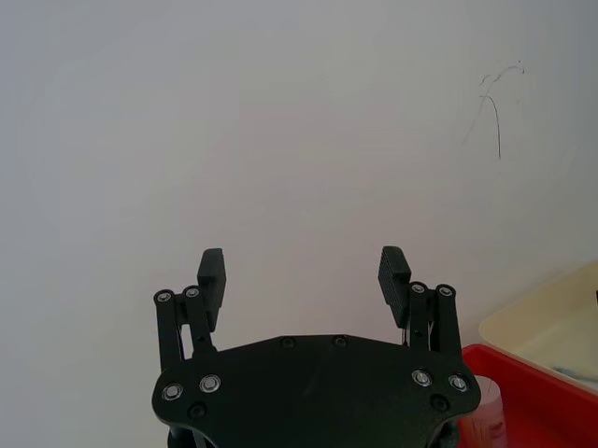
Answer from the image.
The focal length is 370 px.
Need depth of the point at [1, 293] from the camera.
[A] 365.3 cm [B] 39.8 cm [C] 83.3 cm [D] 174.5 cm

B

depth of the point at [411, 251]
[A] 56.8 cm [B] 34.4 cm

A

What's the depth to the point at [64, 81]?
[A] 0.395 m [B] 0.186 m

A

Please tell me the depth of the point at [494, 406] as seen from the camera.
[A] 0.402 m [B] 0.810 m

A

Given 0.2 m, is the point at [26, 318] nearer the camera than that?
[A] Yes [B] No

B

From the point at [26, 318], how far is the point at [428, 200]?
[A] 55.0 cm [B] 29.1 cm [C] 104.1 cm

A

